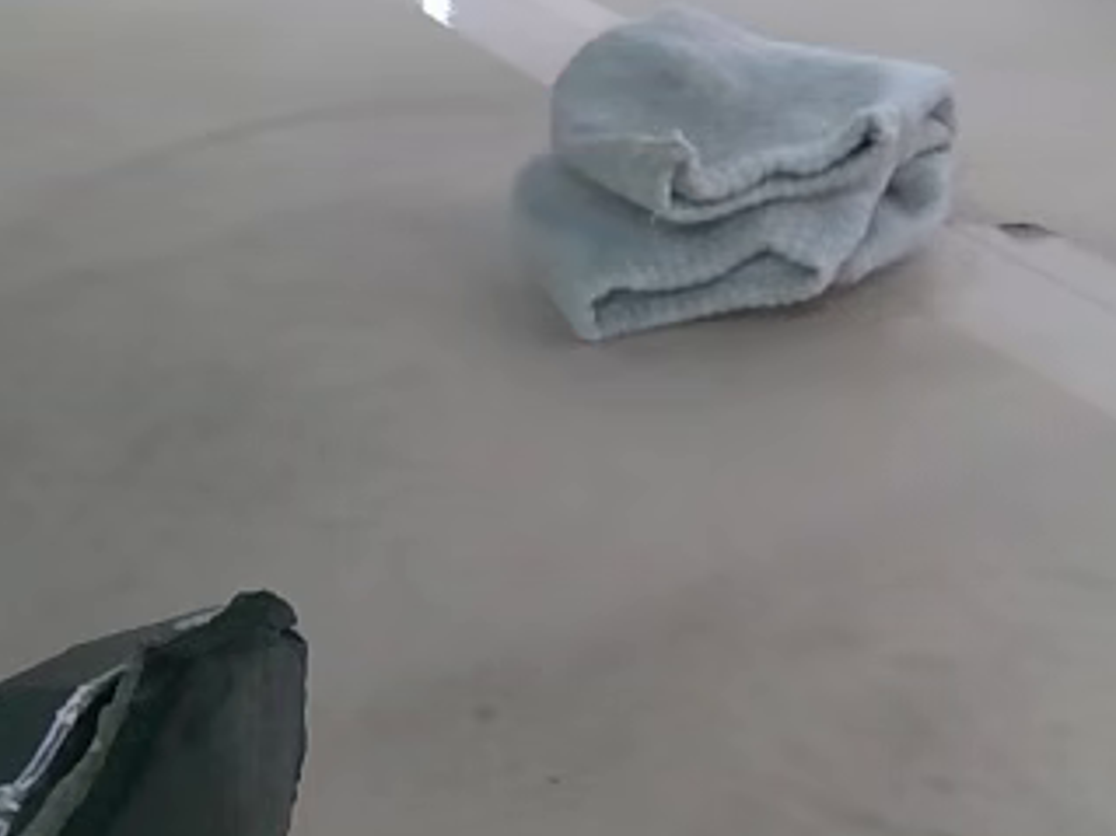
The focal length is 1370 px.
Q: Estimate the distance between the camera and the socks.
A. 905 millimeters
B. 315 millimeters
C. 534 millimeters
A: B.
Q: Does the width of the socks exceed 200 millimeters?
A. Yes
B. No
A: B.
